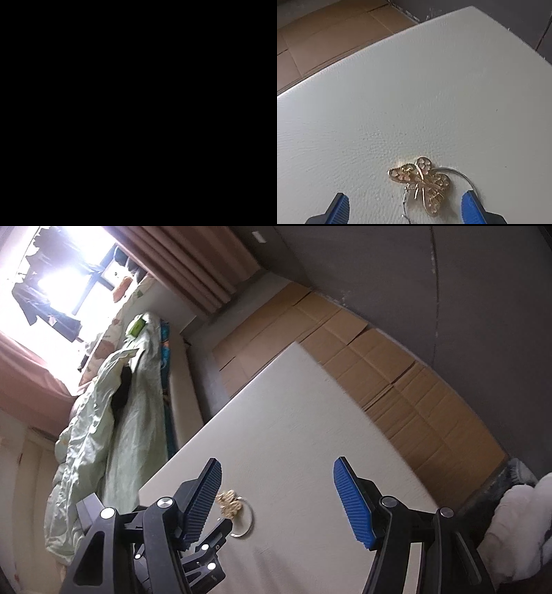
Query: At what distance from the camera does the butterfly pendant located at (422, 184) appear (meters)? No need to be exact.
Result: 0.14 m.
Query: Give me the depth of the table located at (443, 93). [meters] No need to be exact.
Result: About 0.18 m.
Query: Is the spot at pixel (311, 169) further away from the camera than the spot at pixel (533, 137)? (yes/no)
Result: No
